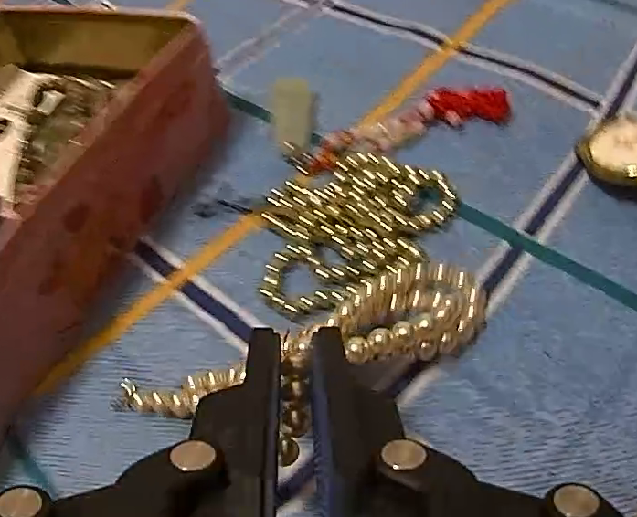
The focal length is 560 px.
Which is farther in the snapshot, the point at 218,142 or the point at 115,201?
the point at 218,142

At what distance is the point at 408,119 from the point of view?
0.679 feet

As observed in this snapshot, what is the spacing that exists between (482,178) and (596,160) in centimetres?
4.1

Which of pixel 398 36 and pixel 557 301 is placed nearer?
pixel 557 301

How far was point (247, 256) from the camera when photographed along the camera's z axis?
0.604ft

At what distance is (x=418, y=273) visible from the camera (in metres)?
0.162

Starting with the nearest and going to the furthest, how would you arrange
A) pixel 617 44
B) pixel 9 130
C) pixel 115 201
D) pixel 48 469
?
pixel 48 469 < pixel 115 201 < pixel 617 44 < pixel 9 130

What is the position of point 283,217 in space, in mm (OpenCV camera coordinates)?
(-12, -14, 190)

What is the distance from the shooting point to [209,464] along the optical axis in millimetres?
78

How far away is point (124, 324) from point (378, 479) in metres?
0.119

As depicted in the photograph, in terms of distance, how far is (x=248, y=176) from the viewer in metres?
0.206

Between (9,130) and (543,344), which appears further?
(9,130)

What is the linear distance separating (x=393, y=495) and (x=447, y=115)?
15.9cm

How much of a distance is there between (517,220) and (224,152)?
113 mm

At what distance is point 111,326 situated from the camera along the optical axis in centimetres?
17.4

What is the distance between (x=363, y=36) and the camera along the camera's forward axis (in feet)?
0.806

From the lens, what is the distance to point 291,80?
0.227 meters

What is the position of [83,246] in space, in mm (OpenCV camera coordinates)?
(-74, -3, 168)

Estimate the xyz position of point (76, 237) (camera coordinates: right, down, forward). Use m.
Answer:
(-0.075, -0.006, 0.163)

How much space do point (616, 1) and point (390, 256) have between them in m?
0.188

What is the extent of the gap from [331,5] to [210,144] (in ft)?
0.355

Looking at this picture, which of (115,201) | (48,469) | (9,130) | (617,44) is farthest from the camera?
(9,130)

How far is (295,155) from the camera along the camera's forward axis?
0.205 metres
